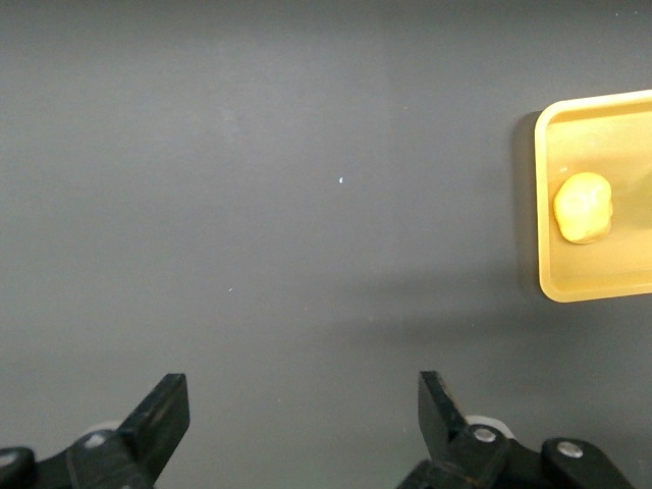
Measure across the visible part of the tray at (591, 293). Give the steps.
Actual size ≈ 25.8 cm
Edges: (592, 98), (592, 299)
Size in pixels = 299 − 98 = 201 px
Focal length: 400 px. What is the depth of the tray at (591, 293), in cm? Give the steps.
Depth = focal length × actual size ÷ size in pixels = 400 × 25.8 ÷ 201 = 51.3 cm
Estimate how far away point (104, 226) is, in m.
0.53
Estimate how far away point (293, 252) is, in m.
0.54
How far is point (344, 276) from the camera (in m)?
0.54
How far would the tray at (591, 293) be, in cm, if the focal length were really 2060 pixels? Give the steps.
Depth = focal length × actual size ÷ size in pixels = 2060 × 25.8 ÷ 201 = 264.4 cm
